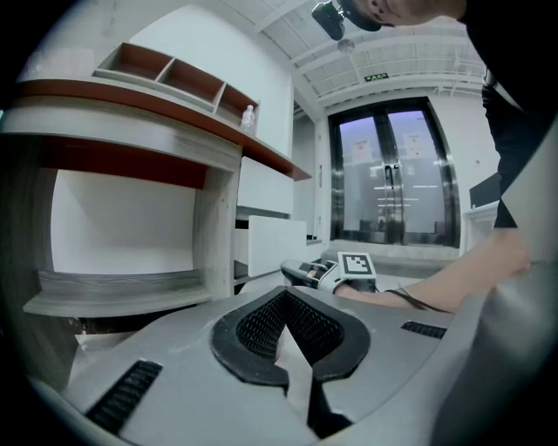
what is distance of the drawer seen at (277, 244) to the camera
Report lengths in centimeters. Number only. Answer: 30.6
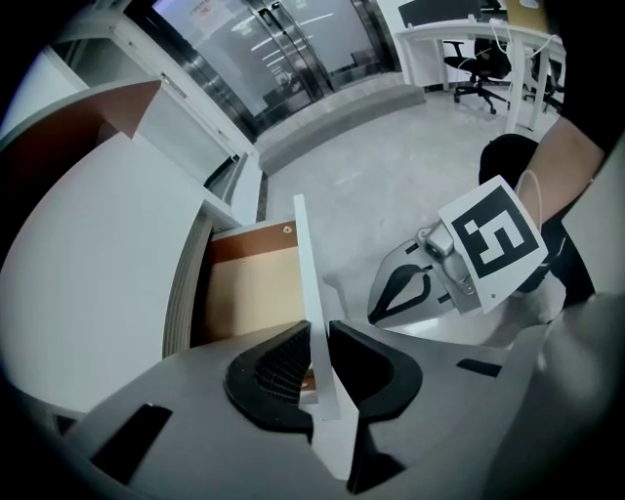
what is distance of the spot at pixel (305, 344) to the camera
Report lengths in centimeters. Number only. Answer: 9.2
